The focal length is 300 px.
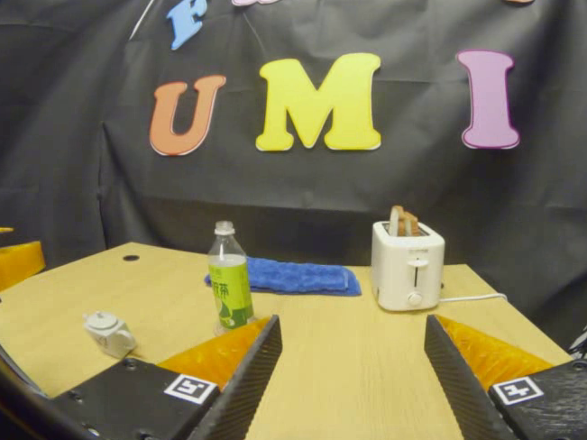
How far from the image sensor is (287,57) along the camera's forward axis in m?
0.705

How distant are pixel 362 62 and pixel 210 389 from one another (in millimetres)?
778

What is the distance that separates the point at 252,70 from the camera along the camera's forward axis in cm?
75.2

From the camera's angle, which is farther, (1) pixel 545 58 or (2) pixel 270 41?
(2) pixel 270 41

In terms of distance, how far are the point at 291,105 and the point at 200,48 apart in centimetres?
50.1

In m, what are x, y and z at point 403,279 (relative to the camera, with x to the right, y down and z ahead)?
(0.179, 0.118, 0.449)

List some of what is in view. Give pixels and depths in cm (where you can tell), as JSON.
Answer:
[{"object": "toaster", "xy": [408, 267], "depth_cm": 44.2}, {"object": "teapot", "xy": [108, 333]}, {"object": "bottle", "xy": [229, 283], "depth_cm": 38.7}]

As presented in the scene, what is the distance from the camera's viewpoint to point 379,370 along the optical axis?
317mm

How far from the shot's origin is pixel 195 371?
0.312 ft

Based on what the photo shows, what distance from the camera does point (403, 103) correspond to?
0.601m

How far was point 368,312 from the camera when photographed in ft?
1.572

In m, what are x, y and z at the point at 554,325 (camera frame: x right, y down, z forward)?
(0.693, 0.379, 0.509)

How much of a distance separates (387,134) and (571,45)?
633 millimetres

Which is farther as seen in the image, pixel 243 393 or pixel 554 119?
pixel 554 119

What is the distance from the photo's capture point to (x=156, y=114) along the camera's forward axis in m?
0.915

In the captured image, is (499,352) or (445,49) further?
(445,49)

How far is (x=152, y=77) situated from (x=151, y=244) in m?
0.731

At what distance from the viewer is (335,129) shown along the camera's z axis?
2.222 ft
